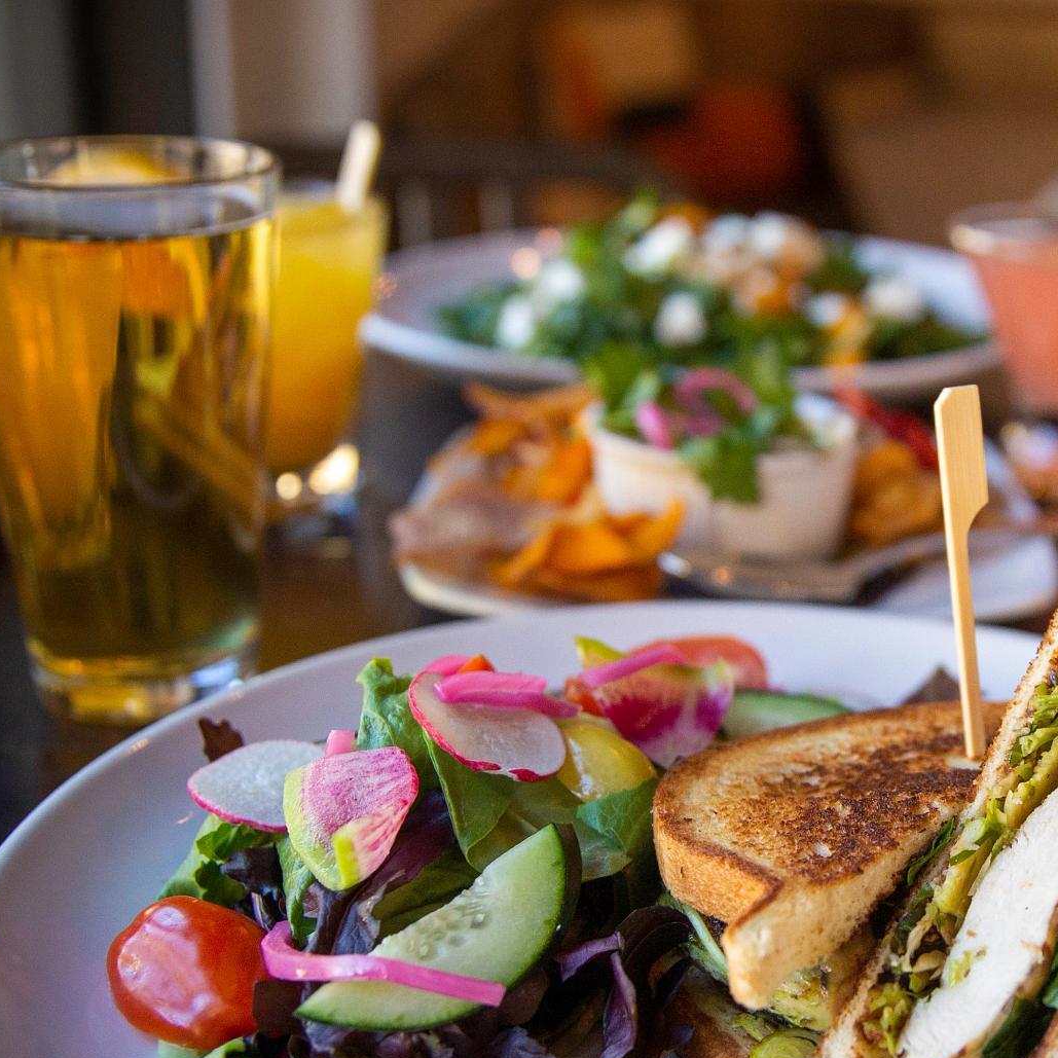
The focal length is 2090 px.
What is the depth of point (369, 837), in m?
0.400
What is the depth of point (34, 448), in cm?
50.2
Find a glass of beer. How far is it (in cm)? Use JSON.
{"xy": [118, 398], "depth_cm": 50.2}
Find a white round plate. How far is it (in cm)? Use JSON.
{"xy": [908, 596], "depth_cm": 59.7}
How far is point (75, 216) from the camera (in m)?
0.484
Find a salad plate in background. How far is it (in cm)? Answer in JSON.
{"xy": [696, 324], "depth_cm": 83.8}
